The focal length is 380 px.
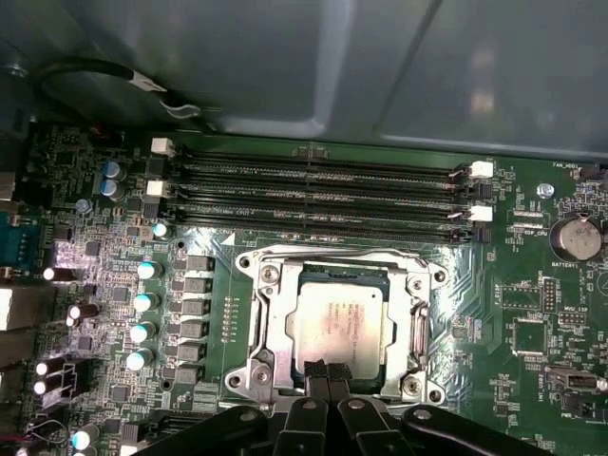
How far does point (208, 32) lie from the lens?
118 millimetres

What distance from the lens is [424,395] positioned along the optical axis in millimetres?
171

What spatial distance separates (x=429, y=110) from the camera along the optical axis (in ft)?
0.50

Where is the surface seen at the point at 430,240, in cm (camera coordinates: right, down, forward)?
(6.2, 0.4, 18.3)

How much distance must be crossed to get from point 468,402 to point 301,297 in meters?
0.09

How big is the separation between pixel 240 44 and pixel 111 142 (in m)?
0.10

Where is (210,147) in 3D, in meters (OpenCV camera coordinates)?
(-0.047, -0.043, 0.188)

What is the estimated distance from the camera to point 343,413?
108 millimetres

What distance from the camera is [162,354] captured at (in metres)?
0.18

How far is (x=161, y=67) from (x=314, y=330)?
126 mm

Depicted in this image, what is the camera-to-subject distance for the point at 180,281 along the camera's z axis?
0.18 metres

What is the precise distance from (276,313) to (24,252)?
0.408ft

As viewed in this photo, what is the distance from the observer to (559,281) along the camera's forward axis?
0.601ft

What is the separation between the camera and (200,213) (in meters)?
0.18

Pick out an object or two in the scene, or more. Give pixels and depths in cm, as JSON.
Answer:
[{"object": "coin-cell battery", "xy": [576, 237], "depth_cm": 17.9}]
